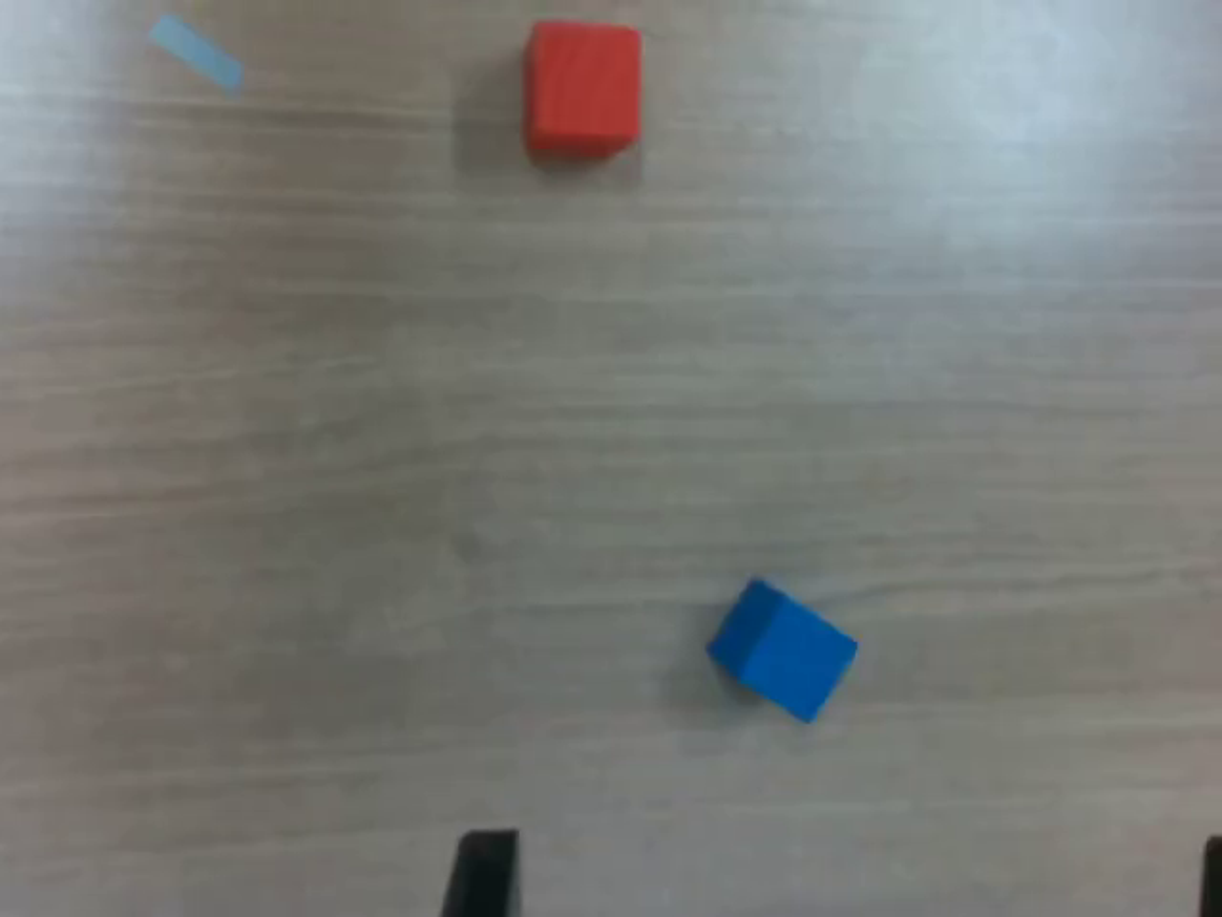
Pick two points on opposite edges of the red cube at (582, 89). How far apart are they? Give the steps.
Physical span ≈ 2.7 cm
Edges: (526, 89), (640, 89)
Span in pixels = 640 - 526 = 114 px
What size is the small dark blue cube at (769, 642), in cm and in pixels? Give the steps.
Physical span ≈ 3.5 cm
Edges: (727, 615), (835, 684)
Span in pixels = √((835 - 727)² + (684 - 615)²) = 128 px
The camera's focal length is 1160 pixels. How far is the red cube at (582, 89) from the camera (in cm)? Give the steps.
Depth = focal length · physical span / span in pixels = 1160 · 2.7 / 114 = 27.5 cm
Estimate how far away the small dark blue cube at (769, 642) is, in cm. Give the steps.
Depth = focal length · physical span / span in pixels = 1160 · 3.5 / 128 = 31.7 cm
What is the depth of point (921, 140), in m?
0.33
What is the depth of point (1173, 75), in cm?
34.2
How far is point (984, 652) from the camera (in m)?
0.35
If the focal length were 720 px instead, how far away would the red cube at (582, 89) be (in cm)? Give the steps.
Depth = focal length · physical span / span in pixels = 720 · 2.7 / 114 = 17.1 cm
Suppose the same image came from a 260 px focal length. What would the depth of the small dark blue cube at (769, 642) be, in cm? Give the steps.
Depth = focal length · physical span / span in pixels = 260 · 3.5 / 128 = 7.1 cm
